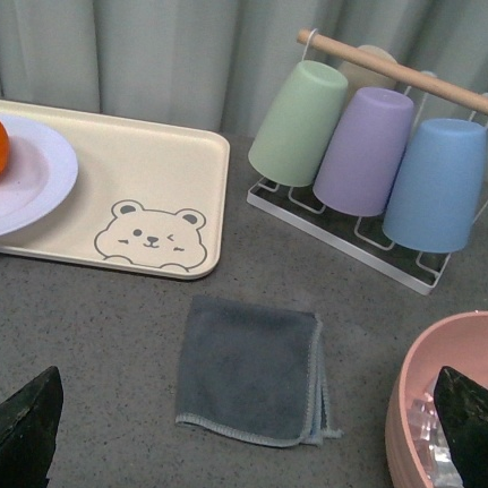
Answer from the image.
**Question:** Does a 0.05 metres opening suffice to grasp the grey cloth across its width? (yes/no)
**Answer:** No

